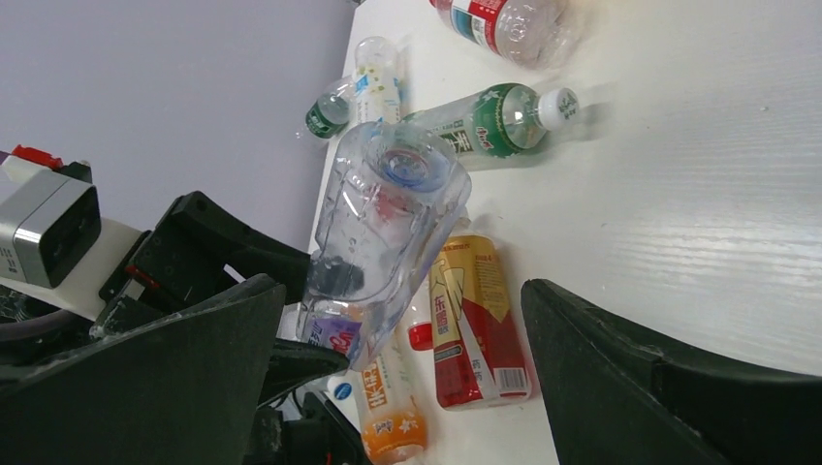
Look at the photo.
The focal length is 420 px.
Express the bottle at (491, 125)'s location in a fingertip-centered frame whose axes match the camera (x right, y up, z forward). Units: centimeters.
(7.2, 10.5, 19.7)
